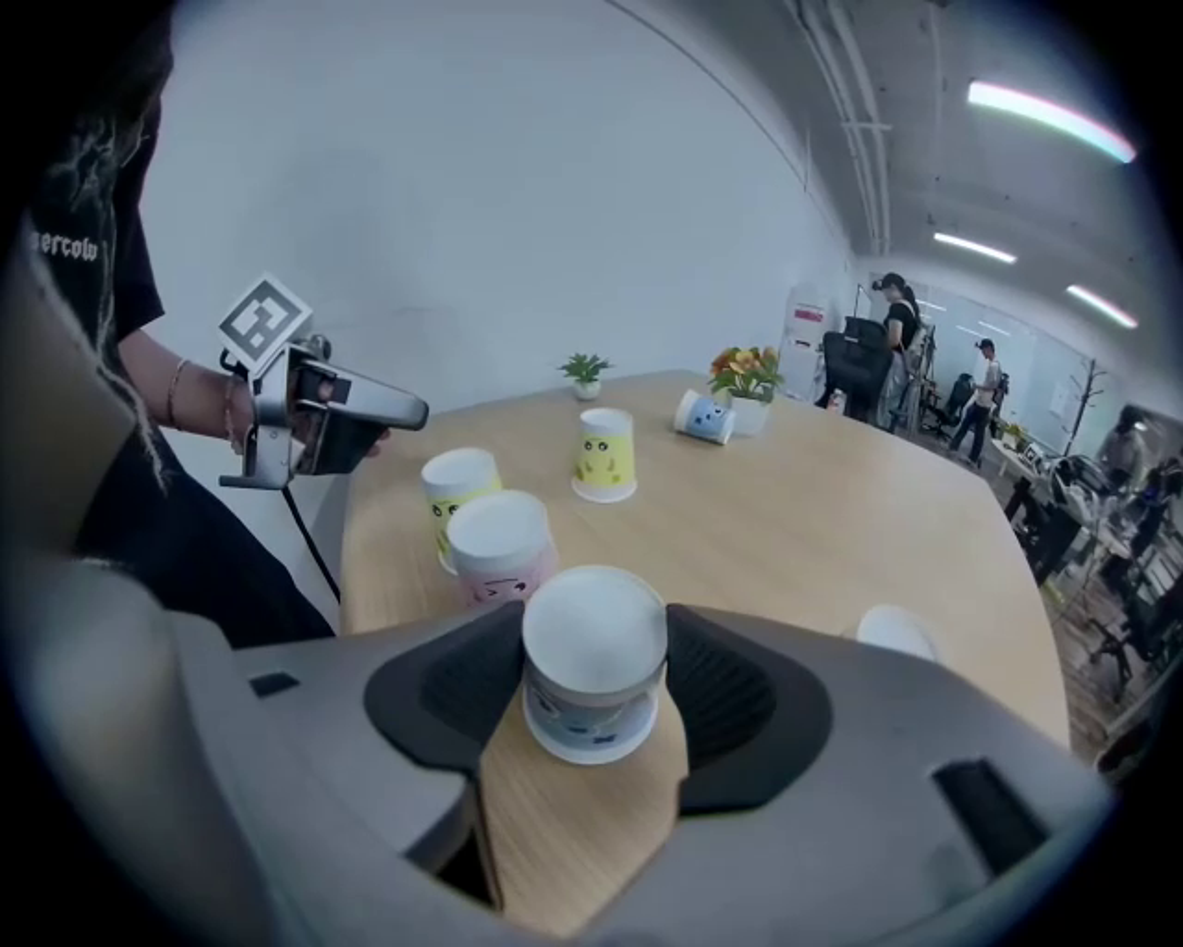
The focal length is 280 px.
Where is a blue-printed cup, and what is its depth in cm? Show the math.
Location: (699, 415)
Edges: (679, 408), (733, 427)
Size in the image = sqrt((733 - 679)**2 + (427 - 408)**2) = 57 px
Physical size ~ 8.8 cm
Depth = focal length * physical size / size in the image = 280 * 8.8 / 57 = 43.2 cm
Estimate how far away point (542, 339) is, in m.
0.676
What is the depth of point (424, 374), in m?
0.535
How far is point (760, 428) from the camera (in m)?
0.440
